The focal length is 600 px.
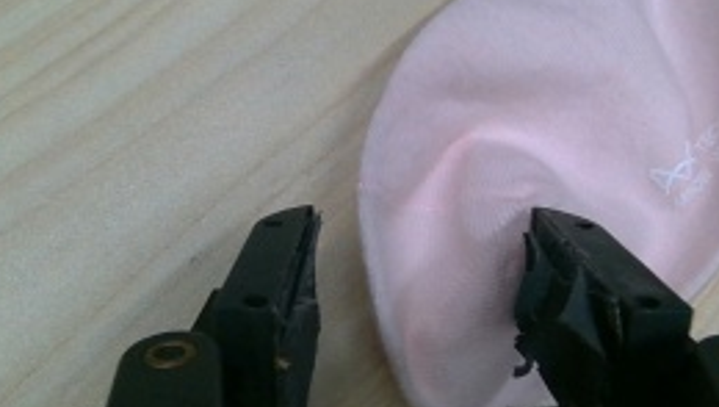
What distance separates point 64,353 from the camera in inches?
4.16

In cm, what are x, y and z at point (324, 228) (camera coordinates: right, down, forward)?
(-0.6, 0.5, 11.4)

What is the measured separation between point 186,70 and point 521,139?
6.8cm

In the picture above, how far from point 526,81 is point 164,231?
7.2cm

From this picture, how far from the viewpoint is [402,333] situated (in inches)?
3.74

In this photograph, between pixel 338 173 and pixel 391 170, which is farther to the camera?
pixel 338 173

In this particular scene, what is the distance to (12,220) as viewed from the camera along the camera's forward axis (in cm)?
11.1

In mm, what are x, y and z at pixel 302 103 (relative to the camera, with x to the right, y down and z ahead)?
(-12, -20, 125)

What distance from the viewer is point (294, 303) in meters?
0.08

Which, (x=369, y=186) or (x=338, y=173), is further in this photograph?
(x=338, y=173)

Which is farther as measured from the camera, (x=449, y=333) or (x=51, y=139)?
(x=51, y=139)

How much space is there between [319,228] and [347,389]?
0.03m

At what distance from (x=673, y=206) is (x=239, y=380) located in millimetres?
86

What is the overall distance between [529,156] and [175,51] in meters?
0.07

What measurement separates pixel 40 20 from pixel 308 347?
8.9 centimetres

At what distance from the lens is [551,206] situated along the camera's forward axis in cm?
10.1

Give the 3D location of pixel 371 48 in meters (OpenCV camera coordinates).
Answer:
(0.003, -0.033, 0.130)

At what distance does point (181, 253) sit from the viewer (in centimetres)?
11.3

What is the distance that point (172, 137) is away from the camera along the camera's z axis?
0.392ft

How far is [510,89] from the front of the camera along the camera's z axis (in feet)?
0.35

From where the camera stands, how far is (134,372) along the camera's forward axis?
0.06 metres
